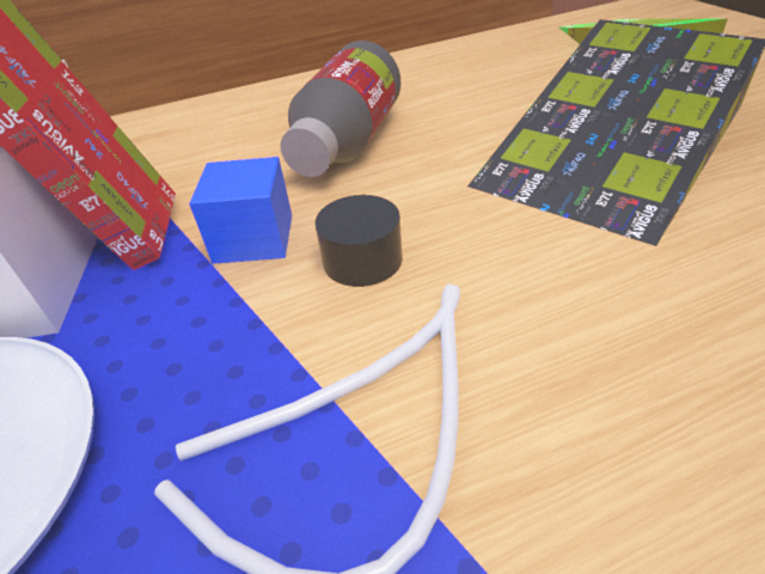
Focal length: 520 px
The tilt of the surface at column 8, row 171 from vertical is 0°.
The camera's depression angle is 42°.
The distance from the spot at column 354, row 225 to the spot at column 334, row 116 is 9 cm.
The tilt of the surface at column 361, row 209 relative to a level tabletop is 0°.
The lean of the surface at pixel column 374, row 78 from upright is 38°.
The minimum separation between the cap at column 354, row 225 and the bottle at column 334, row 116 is 4 cm.
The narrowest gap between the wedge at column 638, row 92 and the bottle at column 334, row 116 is 7 cm.
